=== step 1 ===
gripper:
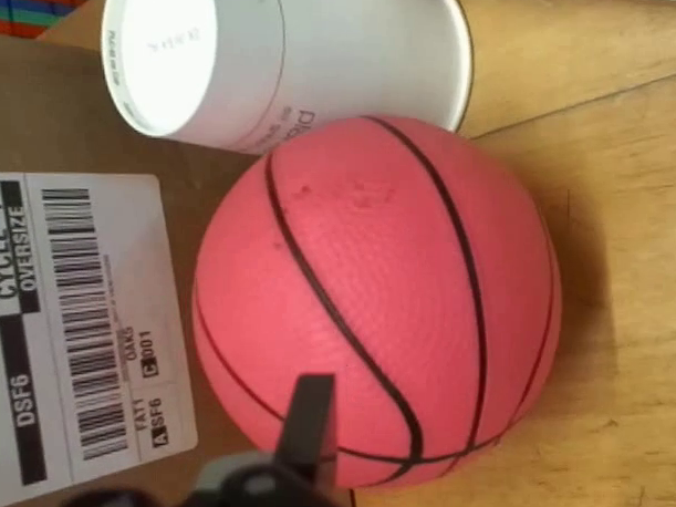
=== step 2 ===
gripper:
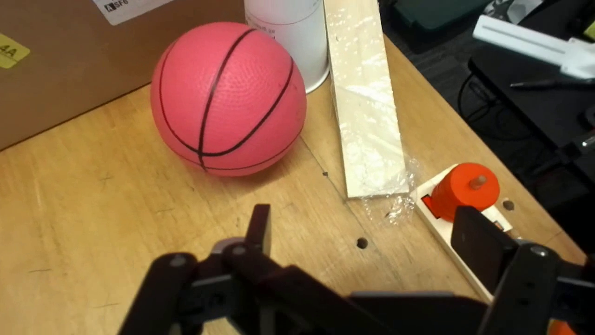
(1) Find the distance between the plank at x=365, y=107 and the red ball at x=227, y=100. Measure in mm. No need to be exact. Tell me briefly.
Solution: approx 142 mm
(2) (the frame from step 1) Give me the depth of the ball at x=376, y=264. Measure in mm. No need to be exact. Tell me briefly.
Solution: Roughly 212 mm from the viewpoint.
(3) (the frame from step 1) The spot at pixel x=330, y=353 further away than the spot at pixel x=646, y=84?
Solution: no
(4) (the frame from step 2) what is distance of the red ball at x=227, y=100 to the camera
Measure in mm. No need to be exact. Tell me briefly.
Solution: It's 219 mm away.
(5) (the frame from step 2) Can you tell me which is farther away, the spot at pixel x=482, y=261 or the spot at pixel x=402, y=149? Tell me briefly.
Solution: Farther: the spot at pixel x=402, y=149
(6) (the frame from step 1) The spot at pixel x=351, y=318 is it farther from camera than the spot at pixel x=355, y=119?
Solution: no
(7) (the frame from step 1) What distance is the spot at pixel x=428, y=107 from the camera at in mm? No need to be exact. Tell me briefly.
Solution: Around 305 mm.
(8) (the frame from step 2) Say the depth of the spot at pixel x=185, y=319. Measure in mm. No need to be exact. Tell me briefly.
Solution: The spot at pixel x=185, y=319 sits about 92 mm away.
